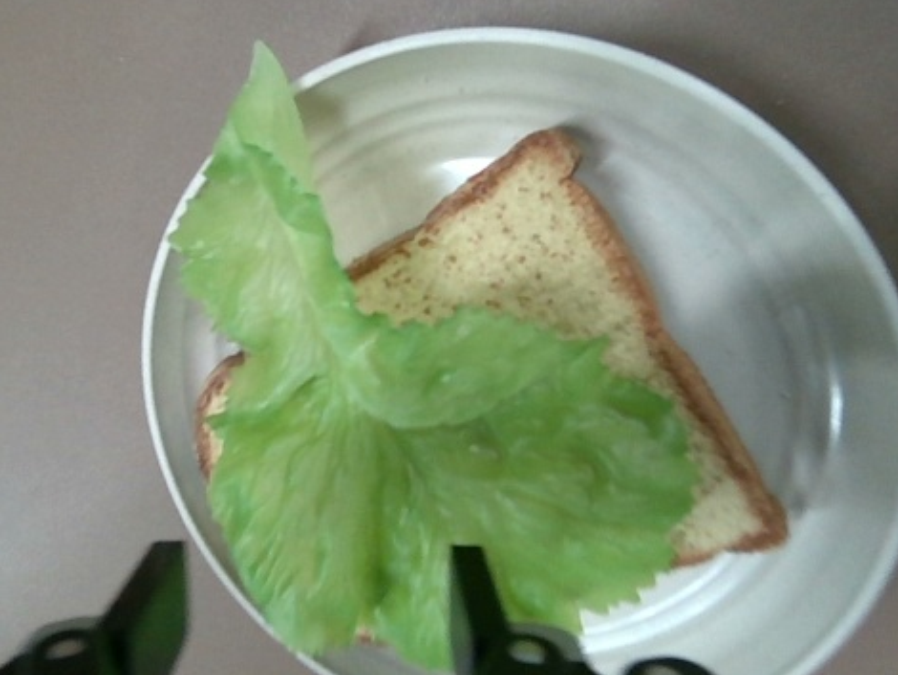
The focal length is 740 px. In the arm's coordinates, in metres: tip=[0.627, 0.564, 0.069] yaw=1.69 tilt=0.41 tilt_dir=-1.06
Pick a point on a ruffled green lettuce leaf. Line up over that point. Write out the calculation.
Ruffled green lettuce leaf: pixel (404, 444)
Spot straight below the gripper: (358, 530)
Offset right in the image ~ 0.010 m
Offset up in the image ~ 0.022 m
Image right, in the arm's axes = (cos(yaw), sin(yaw)) = (cos(1.69), sin(1.69)) = (-0.119, 0.993)
Image up, in the arm's axes = (-sin(yaw), cos(yaw)) = (-0.993, -0.119)
Move = offset right * image right + offset up * image up = 0.010 * (-0.119, 0.993) + 0.022 * (-0.993, -0.119) = (-0.023, 0.007) m
Target = tip + move = (0.627, 0.564) + (-0.023, 0.007) = (0.604, 0.571) m
Length of the move = sqrt((-0.023)**2 + 0.007**2) = 0.024 m
Lined up to begin with (within 0.02 m)? 0.024 >= 0.02, so no
